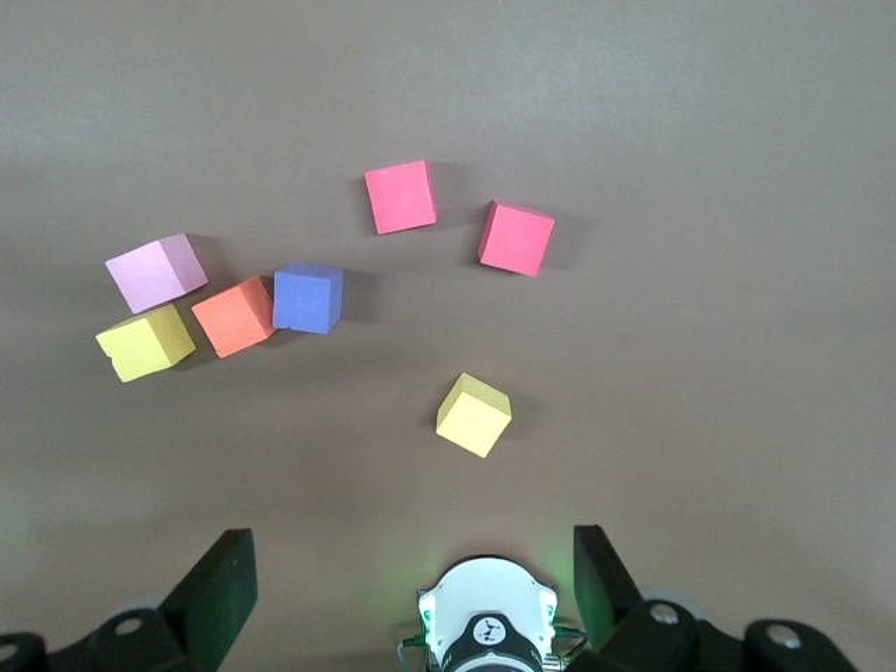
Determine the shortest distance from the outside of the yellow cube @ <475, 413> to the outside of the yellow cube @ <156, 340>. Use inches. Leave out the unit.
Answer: 11
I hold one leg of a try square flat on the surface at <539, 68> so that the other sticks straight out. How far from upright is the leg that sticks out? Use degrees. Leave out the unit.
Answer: 0
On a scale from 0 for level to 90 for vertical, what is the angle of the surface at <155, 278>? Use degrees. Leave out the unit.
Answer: 2
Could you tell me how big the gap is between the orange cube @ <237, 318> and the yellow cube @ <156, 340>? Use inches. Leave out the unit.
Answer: 2
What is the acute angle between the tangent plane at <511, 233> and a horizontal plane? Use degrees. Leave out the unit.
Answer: 1
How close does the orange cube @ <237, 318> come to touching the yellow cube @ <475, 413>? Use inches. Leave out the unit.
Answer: 8
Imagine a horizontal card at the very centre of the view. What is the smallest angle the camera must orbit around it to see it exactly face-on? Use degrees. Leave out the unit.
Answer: 18
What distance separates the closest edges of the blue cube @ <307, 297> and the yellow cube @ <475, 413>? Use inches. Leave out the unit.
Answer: 6
